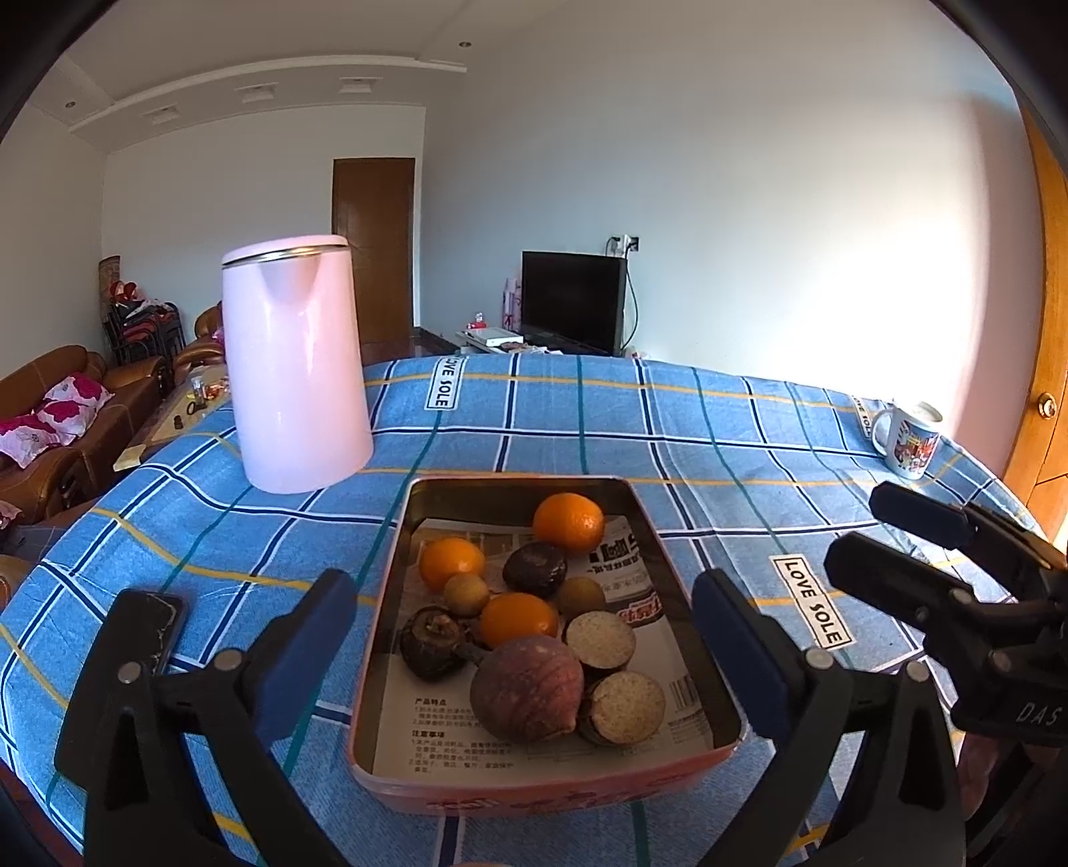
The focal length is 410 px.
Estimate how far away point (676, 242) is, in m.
1.420
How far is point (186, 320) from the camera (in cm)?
277.6
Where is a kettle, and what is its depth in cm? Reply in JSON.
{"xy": [294, 361], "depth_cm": 28.2}
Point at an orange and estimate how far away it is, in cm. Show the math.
Location: (569, 522)
Edge pixels: (537, 508), (603, 535)
Size in the image = √((603 - 537)² + (535 - 508)²) = 71 px
Actual size ≈ 4.5 cm
Distance from the camera = focal length · actual size / size in the image = 410 · 4.5 / 71 = 26.0 cm
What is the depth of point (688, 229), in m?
1.348
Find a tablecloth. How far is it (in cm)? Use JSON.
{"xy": [701, 427], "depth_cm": 44.1}
